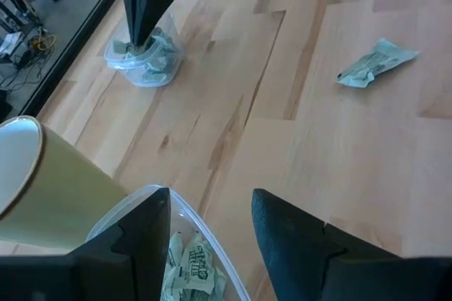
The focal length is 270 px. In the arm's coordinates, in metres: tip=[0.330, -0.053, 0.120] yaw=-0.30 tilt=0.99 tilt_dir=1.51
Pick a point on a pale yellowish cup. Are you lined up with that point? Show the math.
Pale yellowish cup: at (10, 192)
Spot straight below the gripper: (254, 263)
Gap right in the picture ≈ -0.148 m
Gap up in the picture ≈ 0.036 m
Picture right, in the arm's axes = (cos(yaw), sin(yaw)) = (cos(-0.30), sin(-0.30)) = (0.955, -0.296)
Picture up, in the arm's axes = (-sin(yaw), cos(yaw)) = (0.296, 0.955)
Move = gap right · picture right + gap up · picture up = -0.148 · (0.955, -0.296) + 0.036 · (0.296, 0.955) = (-0.131, 0.078) m
Goal = tip + move = (0.330, -0.053) + (-0.131, 0.078) = (0.199, 0.025) m
Distance to move = √((-0.131)² + 0.078²) = 0.152 m
Lined up (within 0.02 m)? 0.152 ≥ 0.02, so no
